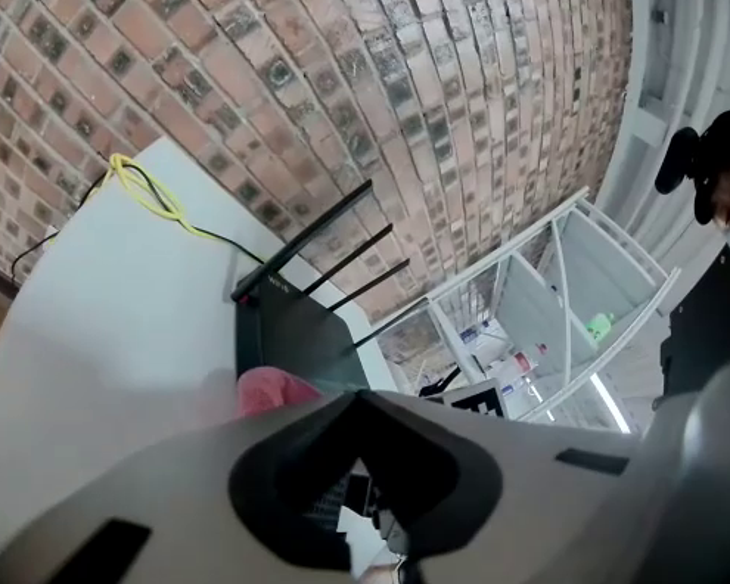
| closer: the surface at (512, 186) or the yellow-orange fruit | not visible |
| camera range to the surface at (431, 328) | 143.4cm |
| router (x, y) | (289, 338) |
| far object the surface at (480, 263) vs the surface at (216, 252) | the surface at (480, 263) |
